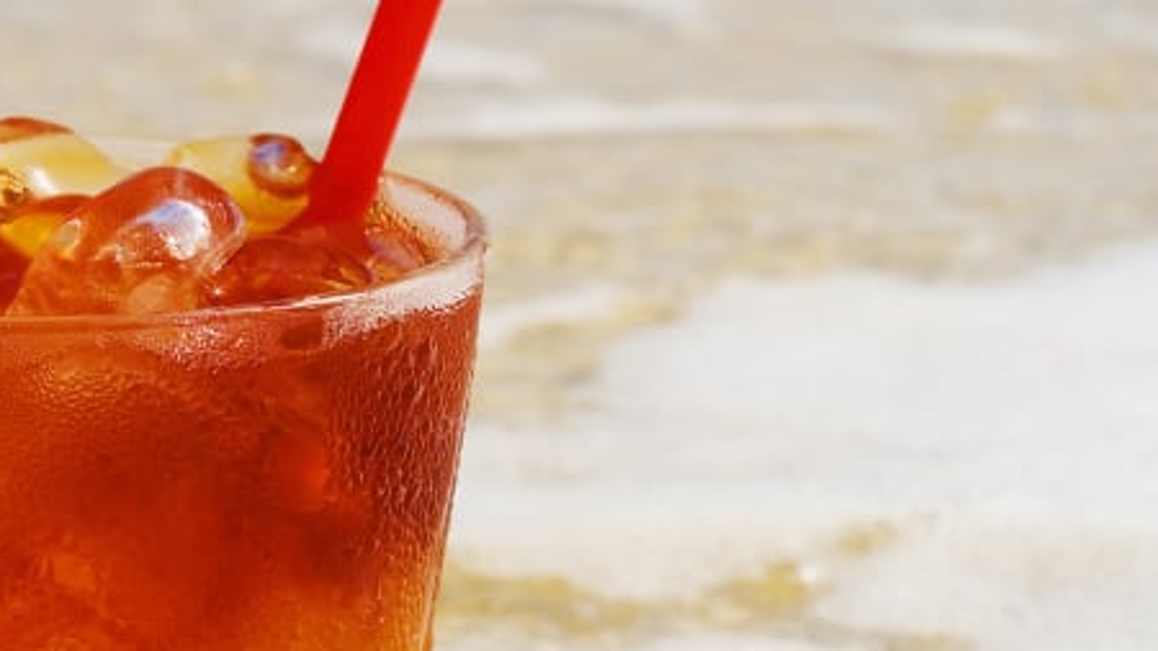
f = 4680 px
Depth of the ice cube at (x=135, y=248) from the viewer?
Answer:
17.5 in.
